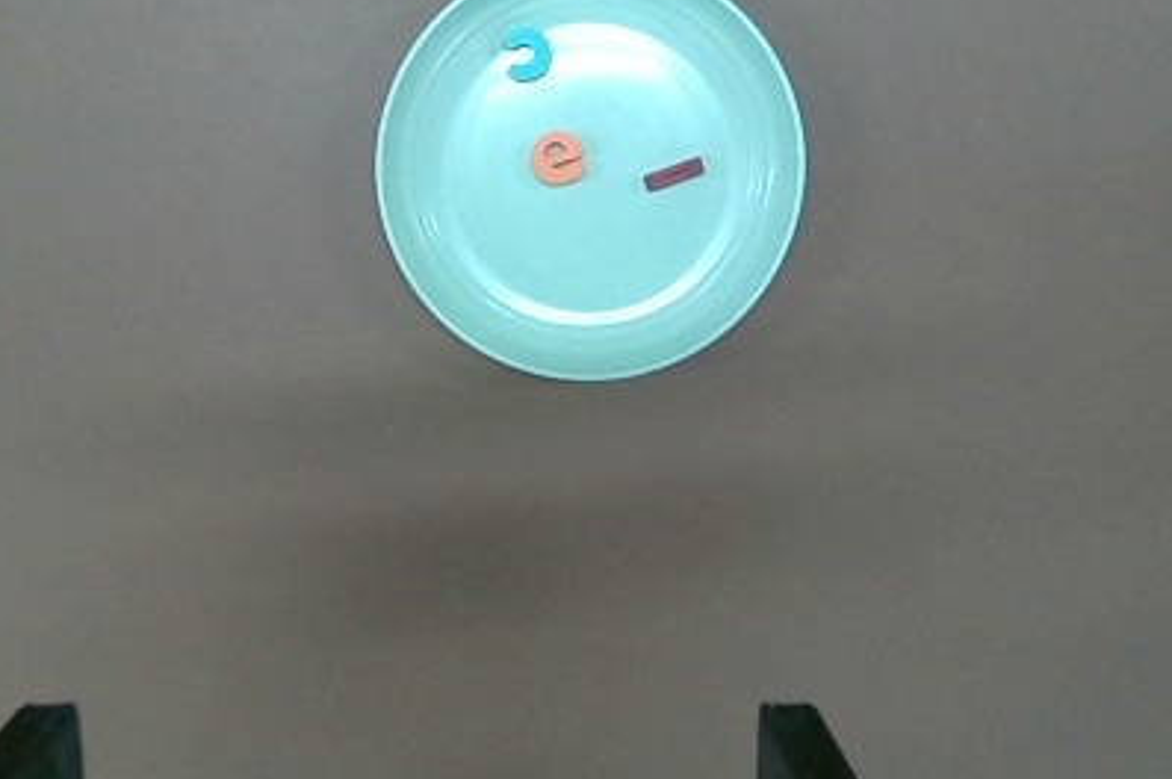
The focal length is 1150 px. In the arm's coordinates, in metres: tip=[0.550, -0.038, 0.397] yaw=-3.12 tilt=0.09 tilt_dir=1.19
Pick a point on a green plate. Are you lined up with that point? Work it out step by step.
Green plate: at (615, 269)
Where the gripper would land: (503, 286)
Error right in the image ≈ 0.054 m
Error up in the image ≈ 0.007 m
Image right, in the arm's axes = (cos(yaw), sin(yaw)) = (cos(-3.12), sin(-3.12)) = (-1.000, -0.022)
Image up, in the arm's axes = (-sin(yaw), cos(yaw)) = (0.022, -1.000)
Move = error right × image right + error up × image up = 0.054 × (-1.000, -0.022) + 0.007 × (0.022, -1.000) = (-0.054, -0.008) m
New position = tip + move = (0.550, -0.038) + (-0.054, -0.008) = (0.496, -0.046) m
Length of the move = √((-0.054)² + (-0.008)²) = 0.055 m
Lined up (within 0.02 m)? 0.055 ≥ 0.02, so no
